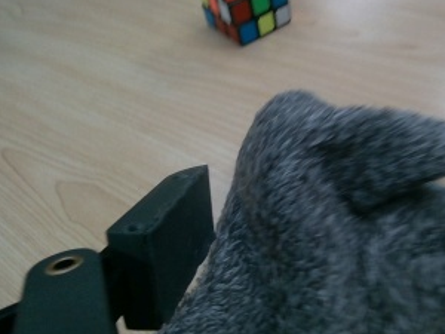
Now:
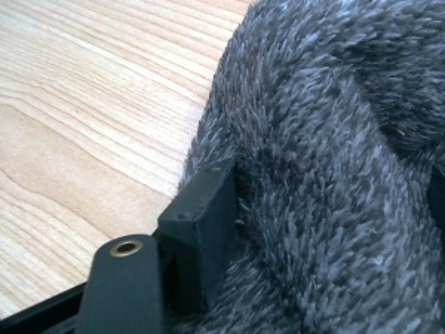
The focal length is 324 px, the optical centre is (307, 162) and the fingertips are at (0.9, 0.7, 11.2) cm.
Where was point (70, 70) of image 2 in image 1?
[132, 156]
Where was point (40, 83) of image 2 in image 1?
[113, 167]
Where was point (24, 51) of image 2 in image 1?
[100, 142]
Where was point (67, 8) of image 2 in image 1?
[127, 106]
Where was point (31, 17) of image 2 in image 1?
[103, 115]
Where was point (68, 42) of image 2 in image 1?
[130, 133]
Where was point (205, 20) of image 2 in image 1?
[226, 111]
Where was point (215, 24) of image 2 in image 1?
[234, 114]
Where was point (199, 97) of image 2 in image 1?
[225, 174]
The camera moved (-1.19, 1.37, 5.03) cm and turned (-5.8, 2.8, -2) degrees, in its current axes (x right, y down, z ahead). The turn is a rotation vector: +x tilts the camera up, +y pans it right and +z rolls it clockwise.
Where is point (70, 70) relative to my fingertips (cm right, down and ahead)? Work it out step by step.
In image 1: (132, 156)
Lens distortion: small
Without the rotation = (132, 156) rotated by (5.8, -2.8, 2) degrees = (110, 116)
Parallax in y = 116 - 70 = 46 px
Pixels from centre = 116 - 162 = -46 px
Depth = (focal length × move down - pixels from centre × move ahead) / parallax = (324 × 1.37 - (-46) × 5.03) / 46 = (443.88 - (-231.38)) / 46 = 675.26 / 46 = 14.7 cm
Right of the camera ≈ -10.9 cm
Down from the camera ≈ -4.3 cm
Offset = (right, down, depth) - fingertips = (-10.9, -4.3, 14.7) - (0.9, 0.7, 11.2) = (-11.8, -5.0, 3.5) cm
Between the fingers? no
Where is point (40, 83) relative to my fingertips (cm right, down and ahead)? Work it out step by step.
In image 1: (113, 167)
Lens distortion: small
Without the rotation = (113, 167) rotated by (5.8, -2.8, 2) degrees = (90, 126)
Parallax in x = 90 - 40 = 50 px
Pixels from centre = 90 - 307 = -217 px
Depth = (focal length × move right - pixels from centre × move ahead) / parallax = (324 × (-1.19) - (-217) × 5.03) / 50 = (-385.56 - (-1091.51)) / 50 = 705.95 / 50 = 14.1 cm
Right of the camera ≈ -11.8 cm
Down from the camera ≈ -3.5 cm
Offset = (right, down, depth) - fingertips = (-11.8, -3.5, 14.1) - (0.9, 0.7, 11.2) = (-12.7, -4.2, 2.9) cm
Between the fingers? no
